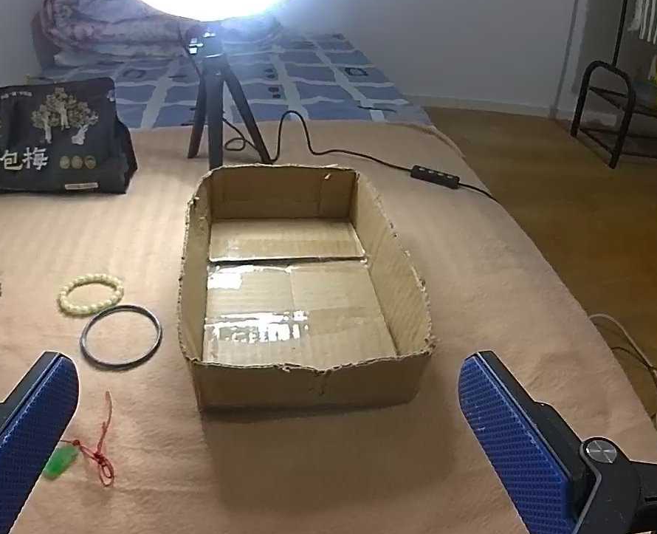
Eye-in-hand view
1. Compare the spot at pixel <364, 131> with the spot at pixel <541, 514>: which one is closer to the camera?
Should be the spot at pixel <541, 514>.
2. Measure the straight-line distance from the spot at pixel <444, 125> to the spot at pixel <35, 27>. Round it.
That's roughly 153 cm.
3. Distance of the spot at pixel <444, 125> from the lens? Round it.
Depth: 174 cm.
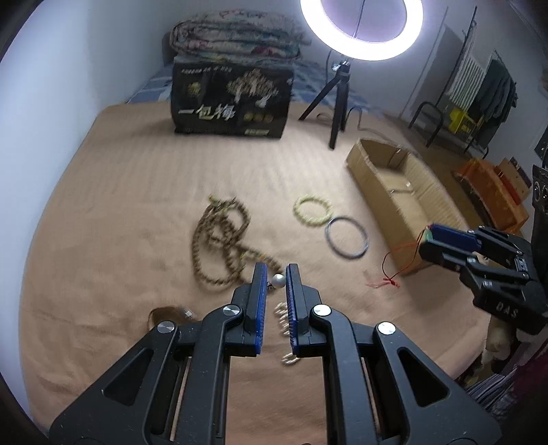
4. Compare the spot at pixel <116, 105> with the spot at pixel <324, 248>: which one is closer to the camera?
Should be the spot at pixel <324, 248>.
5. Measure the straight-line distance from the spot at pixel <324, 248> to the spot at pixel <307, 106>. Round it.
That's roughly 48 cm.
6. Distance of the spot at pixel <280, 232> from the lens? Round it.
Depth: 28 cm.
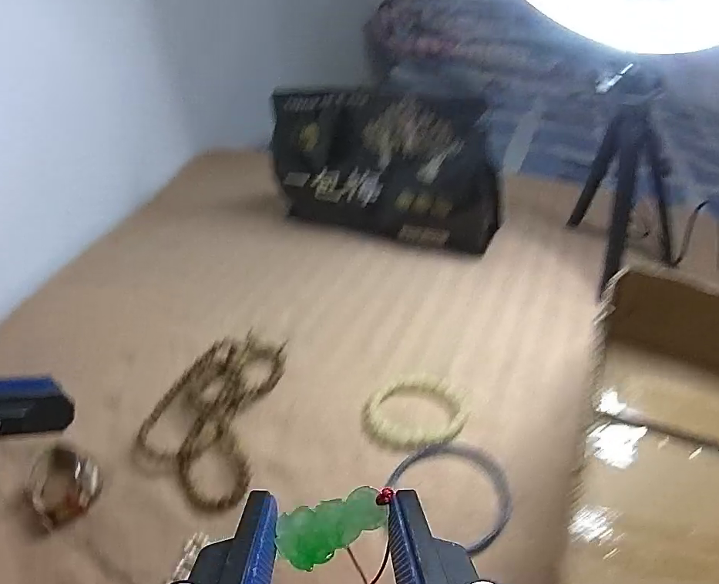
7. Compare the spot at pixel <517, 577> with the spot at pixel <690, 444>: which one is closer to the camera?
Should be the spot at pixel <517, 577>.
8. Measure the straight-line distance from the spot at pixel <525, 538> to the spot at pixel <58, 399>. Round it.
That's roughly 24 cm.
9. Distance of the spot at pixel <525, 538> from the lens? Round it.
Depth: 22 cm.
